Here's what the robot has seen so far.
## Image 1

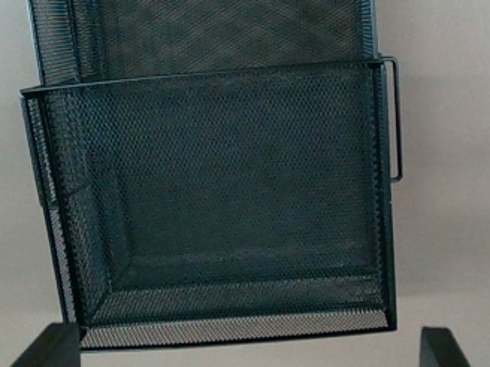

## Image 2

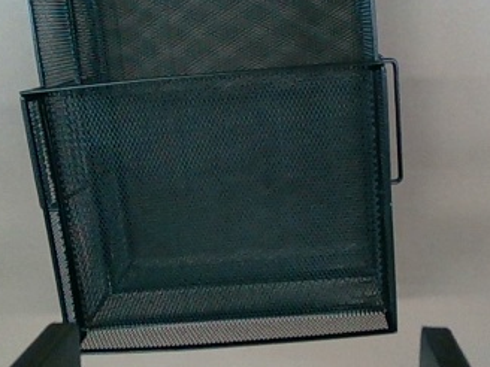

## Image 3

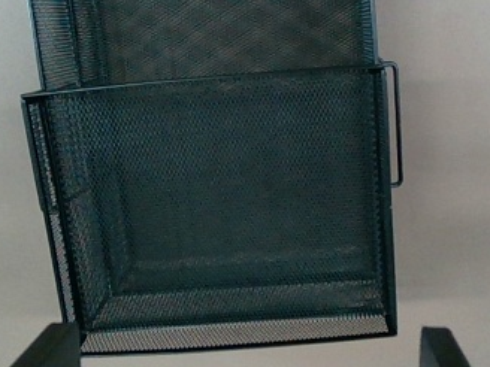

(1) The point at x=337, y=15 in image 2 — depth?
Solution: approximately 20.0 inches
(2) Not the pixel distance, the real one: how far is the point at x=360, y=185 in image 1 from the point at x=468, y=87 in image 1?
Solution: approximately 5.3 inches
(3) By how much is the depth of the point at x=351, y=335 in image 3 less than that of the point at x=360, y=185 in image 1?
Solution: 4.2 inches
